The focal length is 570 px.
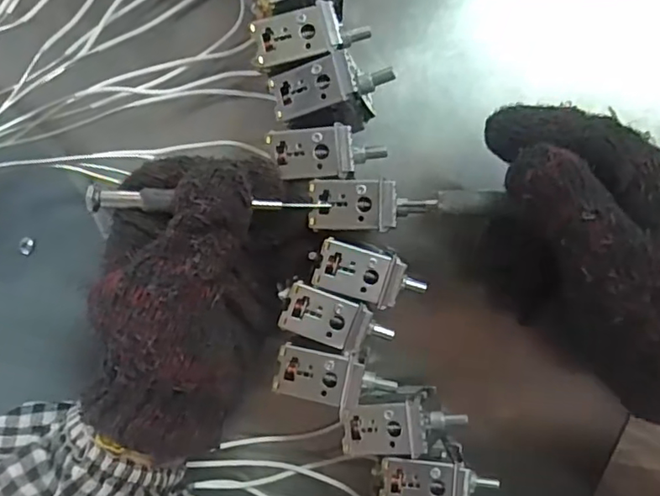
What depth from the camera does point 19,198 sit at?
31.2 cm

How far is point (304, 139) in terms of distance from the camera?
0.832 ft

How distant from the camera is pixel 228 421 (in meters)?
0.38

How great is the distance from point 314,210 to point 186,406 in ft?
0.32

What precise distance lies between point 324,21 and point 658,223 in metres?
0.16

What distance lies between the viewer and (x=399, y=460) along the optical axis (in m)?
0.25

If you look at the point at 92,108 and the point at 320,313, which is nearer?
the point at 320,313

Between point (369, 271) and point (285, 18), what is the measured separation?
118mm

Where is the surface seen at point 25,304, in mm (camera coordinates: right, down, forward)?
(-172, 32, 322)

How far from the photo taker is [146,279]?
0.22 meters

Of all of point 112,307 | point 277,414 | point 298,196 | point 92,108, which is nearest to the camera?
point 112,307

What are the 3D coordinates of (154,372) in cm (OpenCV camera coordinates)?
(-6.8, 4.8, 22.1)

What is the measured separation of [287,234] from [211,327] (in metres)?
0.06

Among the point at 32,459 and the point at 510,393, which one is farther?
the point at 510,393

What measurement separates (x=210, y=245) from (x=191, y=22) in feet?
0.56

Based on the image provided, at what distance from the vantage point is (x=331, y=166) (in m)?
0.25

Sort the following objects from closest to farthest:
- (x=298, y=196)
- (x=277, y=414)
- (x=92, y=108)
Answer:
1. (x=298, y=196)
2. (x=92, y=108)
3. (x=277, y=414)

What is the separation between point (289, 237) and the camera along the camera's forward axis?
25.9cm

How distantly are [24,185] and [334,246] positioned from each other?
7.11 inches

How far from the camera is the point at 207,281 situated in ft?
0.73

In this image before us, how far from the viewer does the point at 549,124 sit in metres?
0.23

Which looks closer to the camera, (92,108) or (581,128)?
(581,128)

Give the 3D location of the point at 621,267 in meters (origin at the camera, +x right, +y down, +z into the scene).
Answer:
(0.106, 0.007, 0.207)
